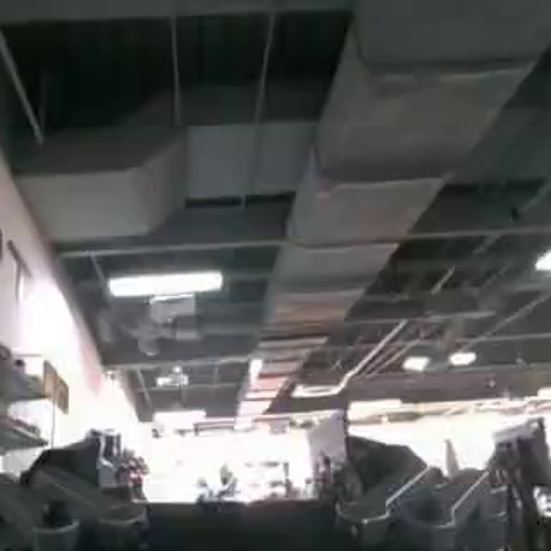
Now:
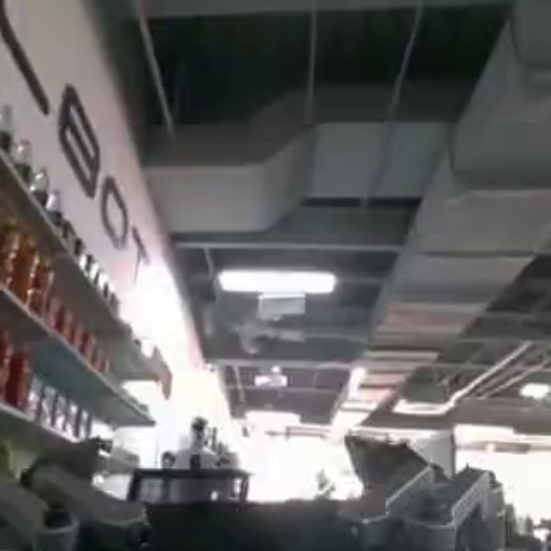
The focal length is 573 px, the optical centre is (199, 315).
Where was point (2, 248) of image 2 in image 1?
out of view
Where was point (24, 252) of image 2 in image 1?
out of view
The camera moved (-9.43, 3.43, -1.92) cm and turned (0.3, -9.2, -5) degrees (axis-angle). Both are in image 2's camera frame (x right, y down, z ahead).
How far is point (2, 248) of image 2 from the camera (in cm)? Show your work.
In image 1: out of view, so can't triangulate
Depth ≈ 111.1 cm
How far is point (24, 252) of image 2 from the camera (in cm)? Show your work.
In image 1: out of view, so can't triangulate
Depth ≈ 120.5 cm
